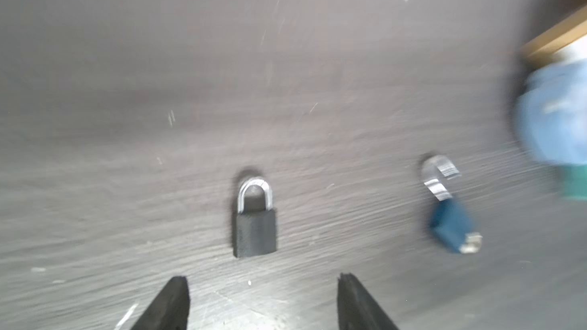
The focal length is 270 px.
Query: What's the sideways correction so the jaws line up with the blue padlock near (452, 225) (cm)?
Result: right 17.8 centimetres
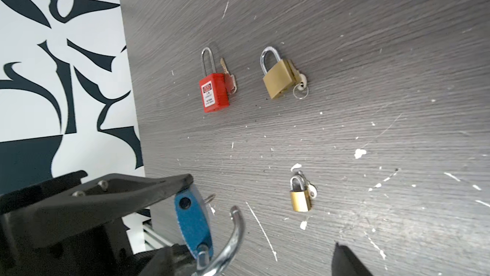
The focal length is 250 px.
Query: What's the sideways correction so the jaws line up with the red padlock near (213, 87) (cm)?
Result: left 5.5 centimetres
